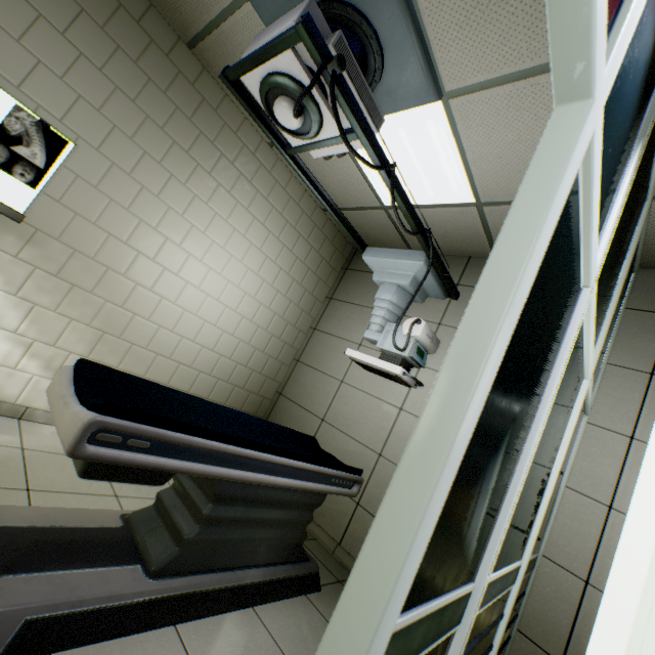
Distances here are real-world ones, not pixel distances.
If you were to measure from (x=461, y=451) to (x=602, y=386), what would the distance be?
266 centimetres

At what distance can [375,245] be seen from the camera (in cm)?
438

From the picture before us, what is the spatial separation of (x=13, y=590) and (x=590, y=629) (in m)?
2.96

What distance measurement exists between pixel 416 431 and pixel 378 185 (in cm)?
315

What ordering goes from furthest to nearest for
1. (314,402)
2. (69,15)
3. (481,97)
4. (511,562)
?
(314,402)
(69,15)
(481,97)
(511,562)

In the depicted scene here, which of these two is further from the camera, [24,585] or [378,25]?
[378,25]

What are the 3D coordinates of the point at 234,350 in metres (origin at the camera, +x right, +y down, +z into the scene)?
(-1.07, 0.27, 3.78)

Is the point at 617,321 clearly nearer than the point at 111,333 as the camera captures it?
Yes

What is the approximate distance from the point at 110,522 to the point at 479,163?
3.31 metres

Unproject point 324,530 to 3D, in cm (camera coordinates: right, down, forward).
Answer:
(-2, 196, 315)

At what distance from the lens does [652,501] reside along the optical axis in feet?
6.72

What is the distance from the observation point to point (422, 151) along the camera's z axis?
2.62 metres

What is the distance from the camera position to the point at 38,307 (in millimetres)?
2496

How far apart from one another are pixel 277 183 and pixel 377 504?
11.4 ft

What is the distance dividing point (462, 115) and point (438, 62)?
14.4 inches

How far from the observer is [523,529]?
4.92ft

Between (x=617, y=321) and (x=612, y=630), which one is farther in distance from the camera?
(x=617, y=321)

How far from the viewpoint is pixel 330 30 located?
1.79 metres

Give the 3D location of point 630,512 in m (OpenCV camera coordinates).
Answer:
(1.93, 1.17, 2.08)

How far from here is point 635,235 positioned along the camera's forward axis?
2.02 metres

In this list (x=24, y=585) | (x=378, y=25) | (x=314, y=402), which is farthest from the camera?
(x=314, y=402)

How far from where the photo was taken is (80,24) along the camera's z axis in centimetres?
232

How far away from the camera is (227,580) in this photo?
1.78 metres
